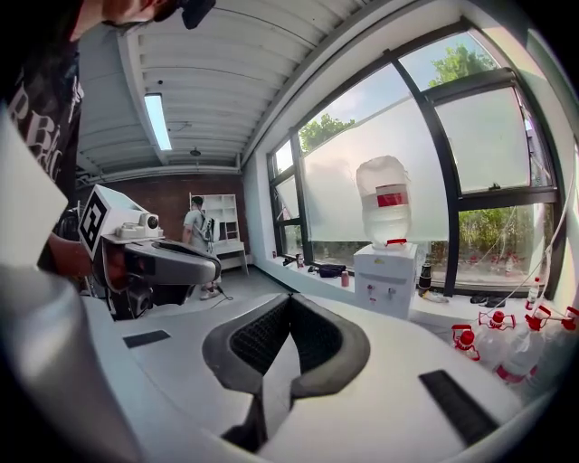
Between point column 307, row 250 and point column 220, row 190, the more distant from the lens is point column 220, row 190.
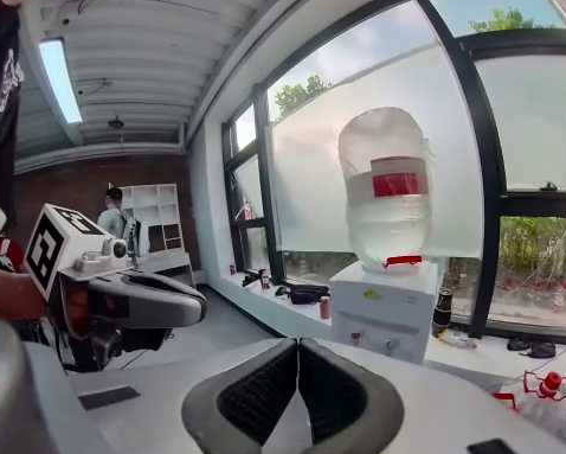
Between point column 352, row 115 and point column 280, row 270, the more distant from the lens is point column 280, row 270.
